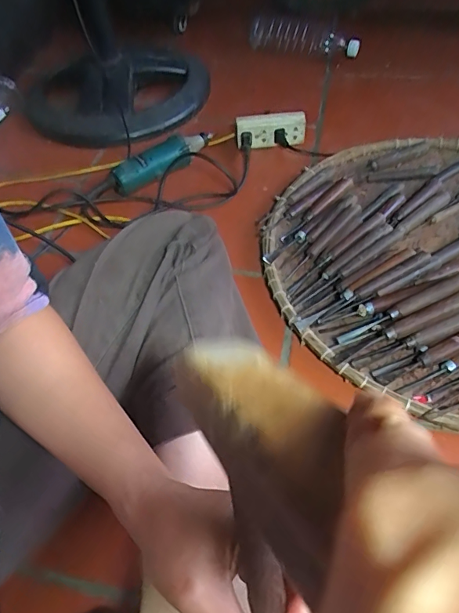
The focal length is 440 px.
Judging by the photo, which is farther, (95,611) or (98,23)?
(98,23)

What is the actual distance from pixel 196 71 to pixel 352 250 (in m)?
0.629

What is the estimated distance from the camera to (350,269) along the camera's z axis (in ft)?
1.947

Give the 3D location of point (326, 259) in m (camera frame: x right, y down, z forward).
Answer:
(0.138, -0.067, 0.626)

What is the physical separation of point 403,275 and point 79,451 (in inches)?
17.43

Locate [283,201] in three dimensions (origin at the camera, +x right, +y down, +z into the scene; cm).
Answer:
(8.7, -16.7, 70.0)

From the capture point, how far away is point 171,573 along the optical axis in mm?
219

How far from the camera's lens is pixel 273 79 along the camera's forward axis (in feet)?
3.758

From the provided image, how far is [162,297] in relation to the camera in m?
0.439

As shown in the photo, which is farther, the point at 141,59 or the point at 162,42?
the point at 162,42

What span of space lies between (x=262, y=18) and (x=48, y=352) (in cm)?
108.7

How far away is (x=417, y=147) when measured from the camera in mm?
760

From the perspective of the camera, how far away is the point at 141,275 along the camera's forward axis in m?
0.444

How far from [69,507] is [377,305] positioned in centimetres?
41.8

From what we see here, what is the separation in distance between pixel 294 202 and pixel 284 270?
130mm

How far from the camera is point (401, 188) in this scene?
0.701m

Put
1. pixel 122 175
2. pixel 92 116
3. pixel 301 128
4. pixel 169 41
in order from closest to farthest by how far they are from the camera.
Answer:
pixel 122 175 < pixel 301 128 < pixel 92 116 < pixel 169 41

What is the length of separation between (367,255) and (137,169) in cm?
41.1

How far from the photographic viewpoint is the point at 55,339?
337 mm

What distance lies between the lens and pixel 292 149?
2.667ft

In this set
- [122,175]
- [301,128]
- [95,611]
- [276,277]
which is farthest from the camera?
[301,128]

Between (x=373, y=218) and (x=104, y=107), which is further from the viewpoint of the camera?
(x=104, y=107)

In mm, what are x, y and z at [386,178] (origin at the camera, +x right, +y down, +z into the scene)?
(269, -220, 752)
